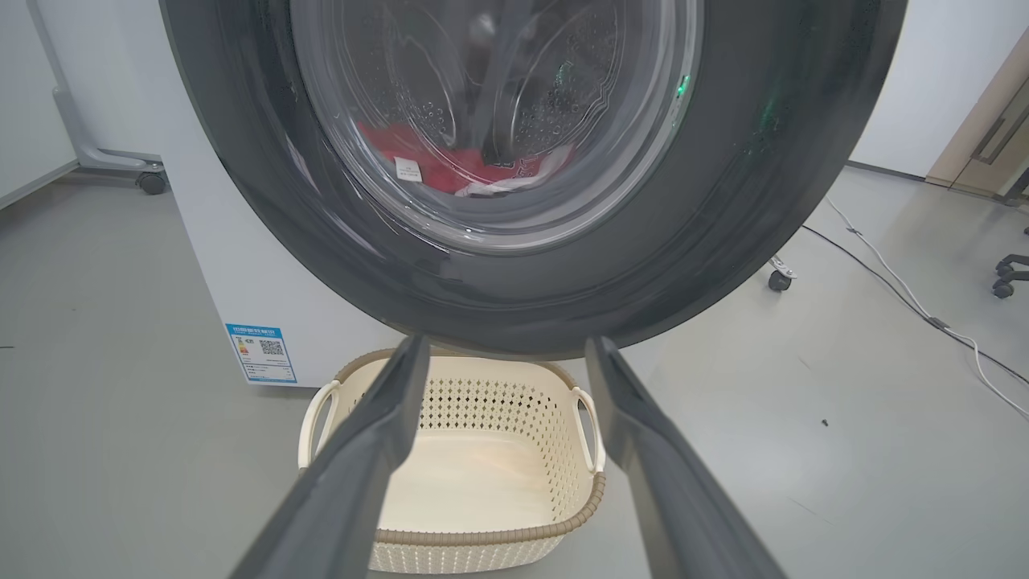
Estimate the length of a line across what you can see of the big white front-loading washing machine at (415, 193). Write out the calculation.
True size ≈ 49.4 cm
Edge pixels: (174, 193), (824, 193)
Apparent size = 824 − 174 = 650 px
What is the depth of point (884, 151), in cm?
206.9
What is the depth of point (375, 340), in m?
0.446
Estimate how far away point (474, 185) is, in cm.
37.5
